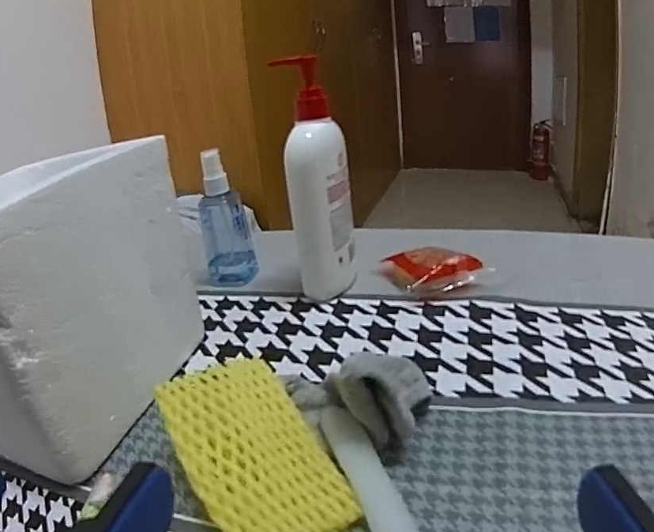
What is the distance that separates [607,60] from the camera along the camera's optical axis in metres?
2.148

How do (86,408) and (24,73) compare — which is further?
(24,73)

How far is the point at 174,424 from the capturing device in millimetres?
220

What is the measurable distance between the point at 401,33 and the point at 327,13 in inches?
66.63

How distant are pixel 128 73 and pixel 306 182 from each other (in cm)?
145.1

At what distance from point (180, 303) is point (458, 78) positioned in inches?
144.08

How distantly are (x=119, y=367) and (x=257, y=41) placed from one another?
1384mm

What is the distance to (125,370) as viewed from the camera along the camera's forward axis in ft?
0.924

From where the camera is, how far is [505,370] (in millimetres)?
291

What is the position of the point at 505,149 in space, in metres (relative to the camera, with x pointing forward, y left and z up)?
(3.606, -1.397, 0.957)

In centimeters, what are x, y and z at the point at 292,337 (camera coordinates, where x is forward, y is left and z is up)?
(36.1, 2.6, -5.4)

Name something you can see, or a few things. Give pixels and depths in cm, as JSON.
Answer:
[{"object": "table", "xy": [532, 468], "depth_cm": 21.3}]

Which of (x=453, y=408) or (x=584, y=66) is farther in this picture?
(x=584, y=66)

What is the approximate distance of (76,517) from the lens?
21.7cm

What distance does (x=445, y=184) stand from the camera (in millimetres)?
3407

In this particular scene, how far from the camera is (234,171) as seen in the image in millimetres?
1544

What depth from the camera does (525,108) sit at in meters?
3.424

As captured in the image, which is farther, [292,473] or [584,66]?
[584,66]
